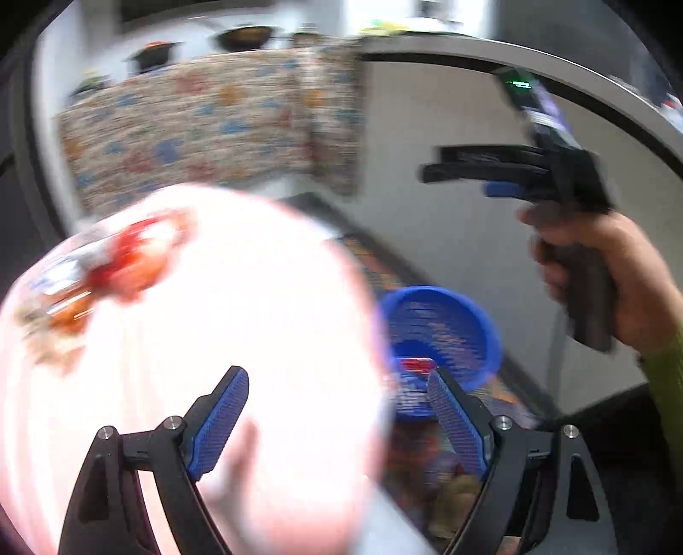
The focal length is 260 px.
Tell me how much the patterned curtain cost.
Can't tell its price from the photo
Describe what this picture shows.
A gripper with two blue-padded fingers is over a pink and white table with plastic-wrapped items on it, while a hand on the right holds another black handheld device near a blue basket and a patterned curtain.
please estimate depth for point (258, 510)
(in inches)
Estimated at 4.0 in.
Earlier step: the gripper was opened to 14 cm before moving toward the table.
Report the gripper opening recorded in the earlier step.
The gripper was opened to 14 cm.
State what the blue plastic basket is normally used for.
Holding or carrying small items
what is distance of the flowered cloth at (205, 128) to the camera
(in inches)
Maybe 27.8 in.
